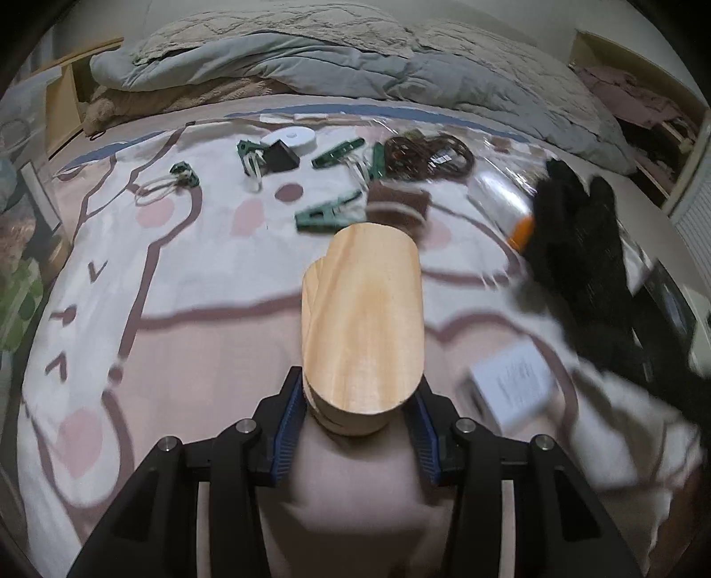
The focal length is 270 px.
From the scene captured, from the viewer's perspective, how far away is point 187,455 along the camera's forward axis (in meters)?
0.062

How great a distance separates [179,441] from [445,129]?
15.69 inches

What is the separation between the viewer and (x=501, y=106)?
477mm

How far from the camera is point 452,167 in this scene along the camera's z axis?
24.1 cm

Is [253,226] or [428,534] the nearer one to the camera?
[428,534]

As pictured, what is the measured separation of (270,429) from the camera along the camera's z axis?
0.242ft

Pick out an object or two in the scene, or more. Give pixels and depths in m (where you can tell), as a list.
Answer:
- oval wooden box (362, 320): 0.086 m
- coiled cable (426, 155)
- brown tape roll (397, 205): 0.161 m

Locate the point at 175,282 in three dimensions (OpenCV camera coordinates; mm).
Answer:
(-112, -14, 146)

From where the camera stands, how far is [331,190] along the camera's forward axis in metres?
0.208

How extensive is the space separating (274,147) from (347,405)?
0.762 feet

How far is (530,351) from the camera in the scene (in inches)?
4.64

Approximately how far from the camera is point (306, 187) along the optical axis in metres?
0.209

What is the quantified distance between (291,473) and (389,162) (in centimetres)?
24.5

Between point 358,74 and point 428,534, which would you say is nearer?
point 428,534

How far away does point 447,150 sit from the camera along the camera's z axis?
0.240 meters

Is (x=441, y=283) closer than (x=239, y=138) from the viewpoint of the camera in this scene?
Yes

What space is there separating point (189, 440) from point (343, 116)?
1.100ft

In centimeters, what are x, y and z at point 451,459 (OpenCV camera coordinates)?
(2.7, 4.3, 6.4)
